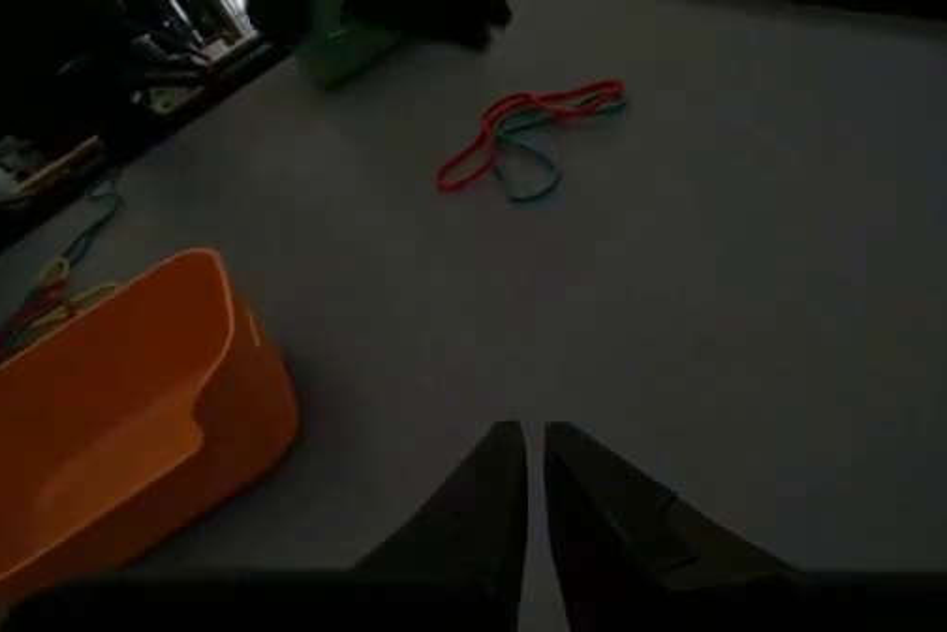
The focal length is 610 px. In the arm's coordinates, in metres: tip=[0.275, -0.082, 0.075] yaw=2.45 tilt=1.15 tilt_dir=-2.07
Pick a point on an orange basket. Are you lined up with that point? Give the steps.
Orange basket: at (130, 420)
Where the gripper would land if lowered vertically: (641, 605)
Offset right in the picture ≈ -0.234 m
Offset up in the picture ≈ 0.114 m
Picture right, in the arm's axes = (cos(yaw), sin(yaw)) = (cos(2.45), sin(2.45)) = (-0.770, 0.638)
Picture up, in the arm's axes = (-sin(yaw), cos(yaw)) = (-0.638, -0.770)
Move = offset right · picture right + offset up · picture up = -0.234 · (-0.770, 0.638) + 0.114 · (-0.638, -0.770) = (0.107, -0.237) m
Target = tip + move = (0.275, -0.082) + (0.107, -0.237) = (0.382, -0.319) m
Distance to move = √(0.107² + (-0.237)²) = 0.260 m
Lined up (within 0.02 m)? 0.260 ≥ 0.02, so no
